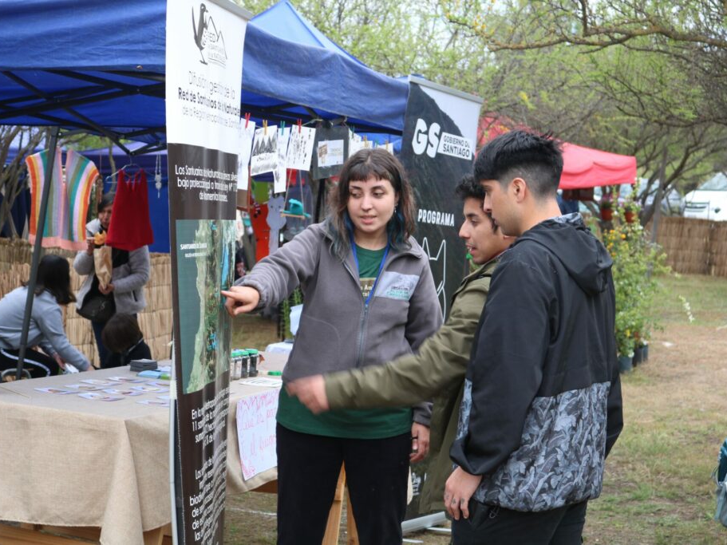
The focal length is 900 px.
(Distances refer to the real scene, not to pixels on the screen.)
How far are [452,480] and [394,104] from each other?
10.7ft

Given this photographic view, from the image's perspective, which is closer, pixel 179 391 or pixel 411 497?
pixel 179 391

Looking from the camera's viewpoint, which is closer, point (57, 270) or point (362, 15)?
point (57, 270)

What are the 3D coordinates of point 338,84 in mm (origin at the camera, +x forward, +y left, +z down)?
(4721, 130, -987)

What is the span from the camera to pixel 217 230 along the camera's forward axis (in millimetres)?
2920

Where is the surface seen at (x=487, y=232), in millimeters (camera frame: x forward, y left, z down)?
(2889, -398, -128)

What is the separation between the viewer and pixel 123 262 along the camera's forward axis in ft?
22.6

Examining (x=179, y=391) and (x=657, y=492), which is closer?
(x=179, y=391)

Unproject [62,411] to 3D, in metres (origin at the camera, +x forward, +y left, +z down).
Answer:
(3.38, 1.14, 0.52)

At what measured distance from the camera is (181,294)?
8.56ft

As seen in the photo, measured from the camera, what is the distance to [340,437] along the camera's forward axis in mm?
3058

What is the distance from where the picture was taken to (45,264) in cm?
592

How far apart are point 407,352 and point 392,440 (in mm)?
311

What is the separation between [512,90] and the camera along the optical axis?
609 inches

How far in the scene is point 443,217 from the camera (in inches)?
205

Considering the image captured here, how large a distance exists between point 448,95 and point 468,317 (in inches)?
122

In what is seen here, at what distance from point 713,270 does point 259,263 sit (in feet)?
71.8

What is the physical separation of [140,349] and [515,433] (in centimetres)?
384

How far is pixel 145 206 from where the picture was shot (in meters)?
6.69

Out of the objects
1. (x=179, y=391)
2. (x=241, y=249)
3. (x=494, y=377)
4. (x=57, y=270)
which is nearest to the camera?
(x=494, y=377)

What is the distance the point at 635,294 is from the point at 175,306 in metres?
8.39

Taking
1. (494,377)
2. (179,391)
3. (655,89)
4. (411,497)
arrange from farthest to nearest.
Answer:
(655,89) > (411,497) > (179,391) > (494,377)

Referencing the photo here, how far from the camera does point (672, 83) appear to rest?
9.80 metres
